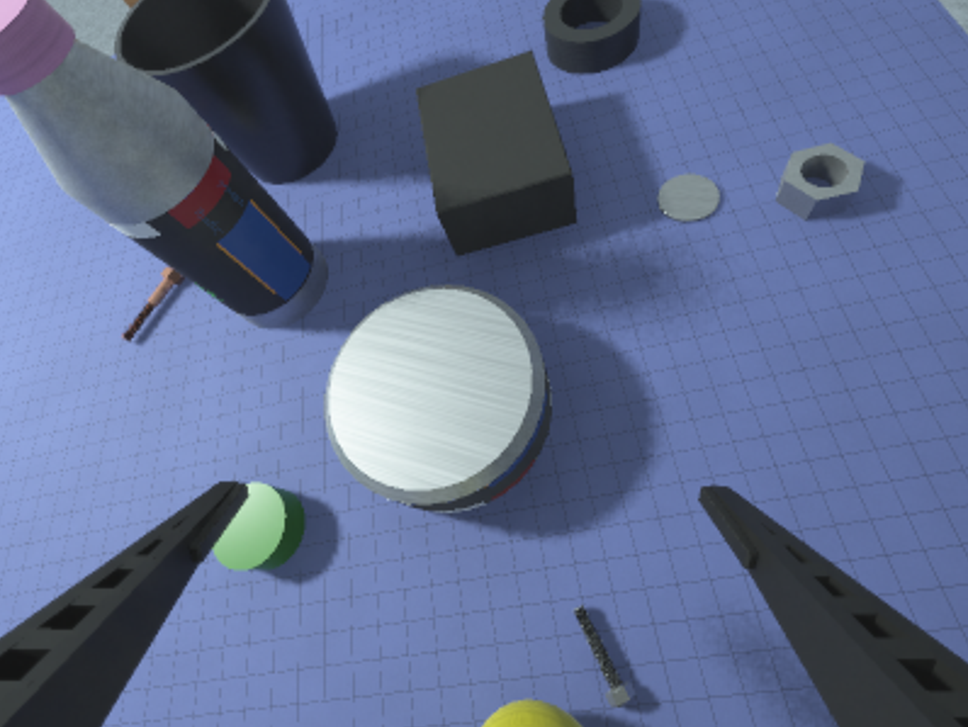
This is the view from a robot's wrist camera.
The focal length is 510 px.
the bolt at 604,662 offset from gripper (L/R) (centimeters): 4 to the right
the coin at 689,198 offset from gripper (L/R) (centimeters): 10 to the right
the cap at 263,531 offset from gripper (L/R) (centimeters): 8 to the left
